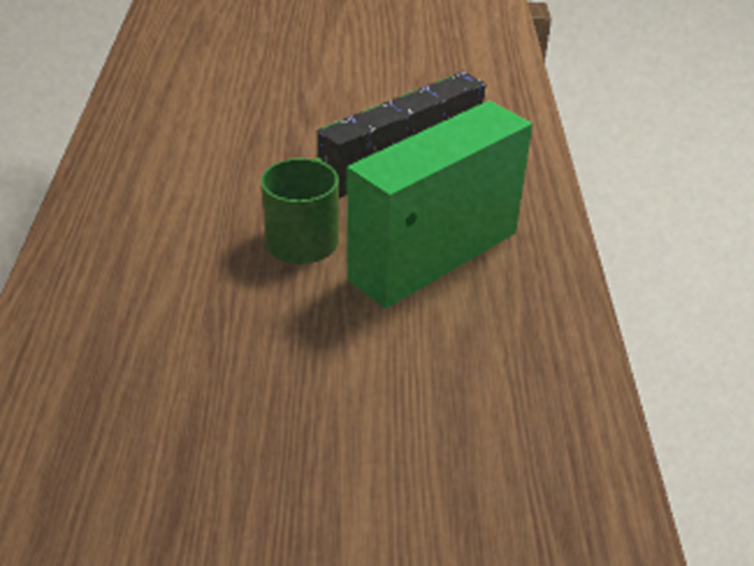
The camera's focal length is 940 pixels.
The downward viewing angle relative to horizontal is 40°.
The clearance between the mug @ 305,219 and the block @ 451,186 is 43 millimetres.
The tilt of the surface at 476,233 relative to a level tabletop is 90°.
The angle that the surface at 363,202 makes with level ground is 90°.
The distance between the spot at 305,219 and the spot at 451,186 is 161 millimetres.
